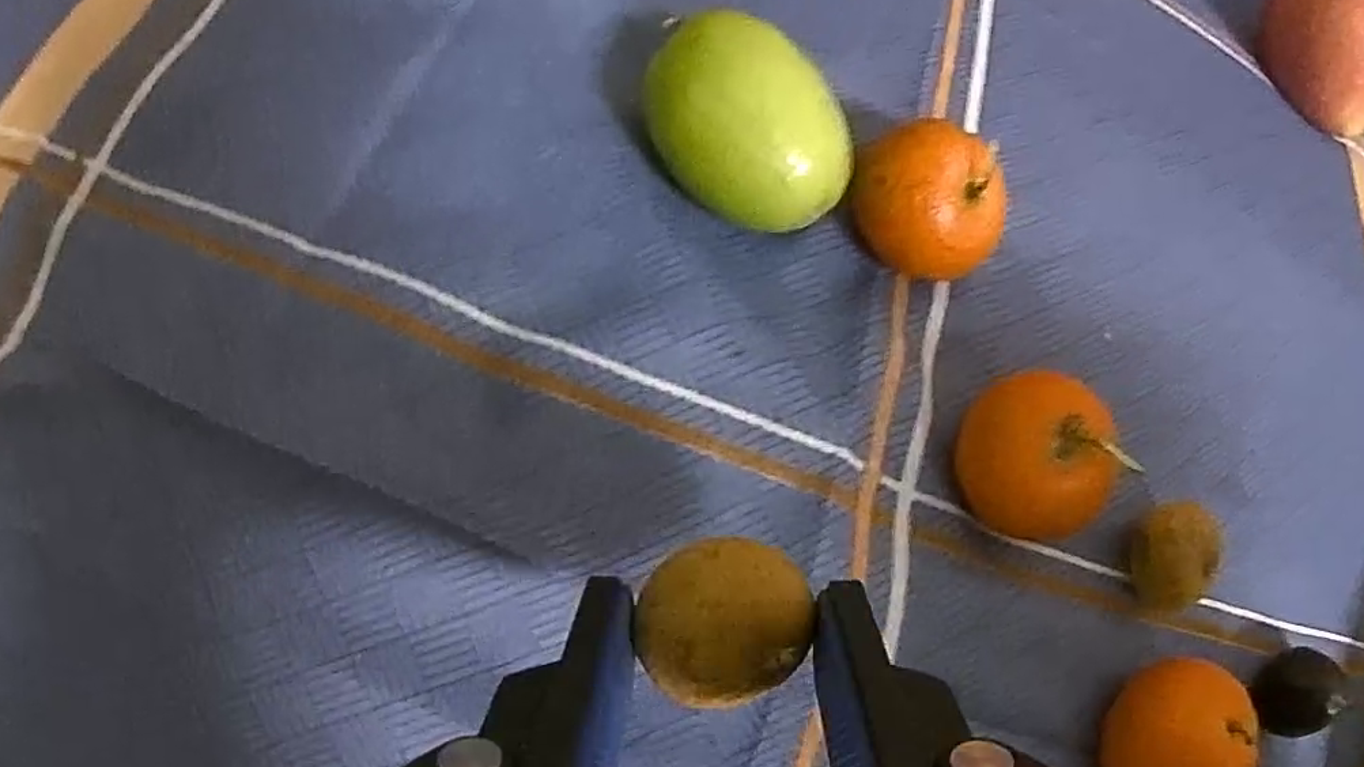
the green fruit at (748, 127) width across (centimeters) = 5.0
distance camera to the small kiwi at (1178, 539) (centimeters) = 17.1
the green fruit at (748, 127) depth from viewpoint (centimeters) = 16.2
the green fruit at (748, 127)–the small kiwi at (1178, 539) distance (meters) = 0.135
